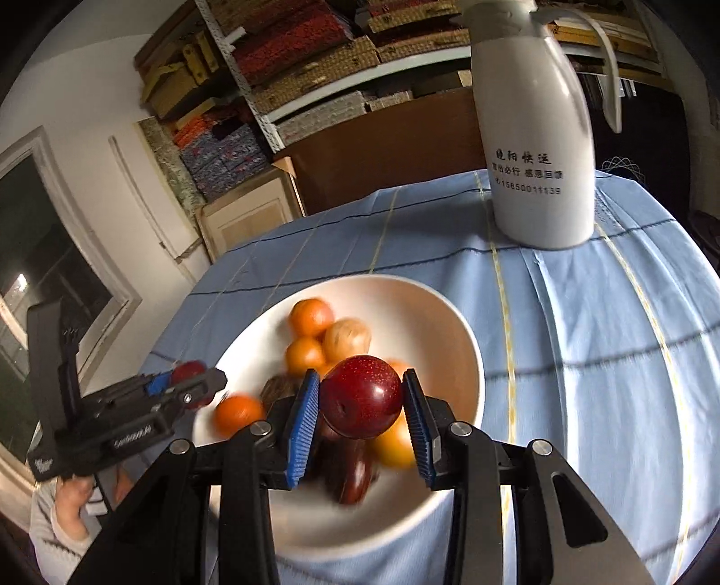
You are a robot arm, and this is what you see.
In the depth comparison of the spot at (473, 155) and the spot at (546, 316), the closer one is the spot at (546, 316).
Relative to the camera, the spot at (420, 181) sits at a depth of 1.00 metres.
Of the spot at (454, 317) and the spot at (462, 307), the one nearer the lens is the spot at (454, 317).
